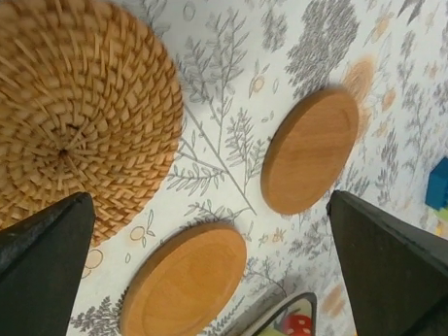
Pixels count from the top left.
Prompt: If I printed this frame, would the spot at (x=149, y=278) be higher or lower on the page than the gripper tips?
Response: lower

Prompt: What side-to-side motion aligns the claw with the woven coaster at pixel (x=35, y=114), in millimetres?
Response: left 58 mm

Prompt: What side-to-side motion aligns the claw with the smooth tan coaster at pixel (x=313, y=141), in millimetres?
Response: right 64 mm

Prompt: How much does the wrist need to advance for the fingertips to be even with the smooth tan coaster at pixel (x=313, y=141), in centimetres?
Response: 9.2 cm

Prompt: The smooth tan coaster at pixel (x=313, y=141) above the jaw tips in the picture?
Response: yes

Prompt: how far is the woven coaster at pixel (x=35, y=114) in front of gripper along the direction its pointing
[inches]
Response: 0.6 in

